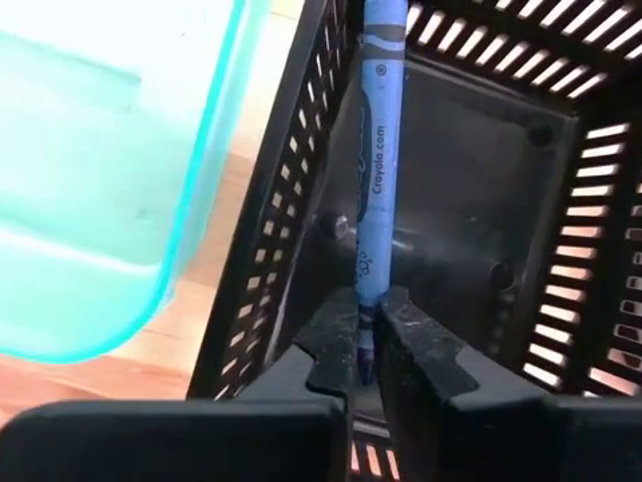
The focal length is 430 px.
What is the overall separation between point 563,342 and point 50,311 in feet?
0.545

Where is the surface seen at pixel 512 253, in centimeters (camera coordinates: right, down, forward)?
(6.8, 0.4, 15.0)

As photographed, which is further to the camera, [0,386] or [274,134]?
[0,386]

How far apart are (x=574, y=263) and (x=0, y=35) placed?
197mm

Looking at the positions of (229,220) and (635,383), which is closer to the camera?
(635,383)

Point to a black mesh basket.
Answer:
(535,201)

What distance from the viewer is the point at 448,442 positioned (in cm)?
6.0

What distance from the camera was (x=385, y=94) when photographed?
0.281 ft

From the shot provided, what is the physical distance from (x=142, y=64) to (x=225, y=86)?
0.027 m

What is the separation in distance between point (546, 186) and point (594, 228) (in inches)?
0.85

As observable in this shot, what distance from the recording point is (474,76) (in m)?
0.147

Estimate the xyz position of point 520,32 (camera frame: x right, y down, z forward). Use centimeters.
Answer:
(6.0, -6.2, 12.6)

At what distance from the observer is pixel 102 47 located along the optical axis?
0.139 metres

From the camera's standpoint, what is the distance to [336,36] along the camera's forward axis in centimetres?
11.8

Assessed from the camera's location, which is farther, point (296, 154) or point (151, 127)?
point (151, 127)

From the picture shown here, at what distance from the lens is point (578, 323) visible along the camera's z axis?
132 mm

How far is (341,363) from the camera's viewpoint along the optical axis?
0.068 metres

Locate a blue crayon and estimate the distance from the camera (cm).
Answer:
(377, 134), 8.8 cm

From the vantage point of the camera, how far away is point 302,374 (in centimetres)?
6.4
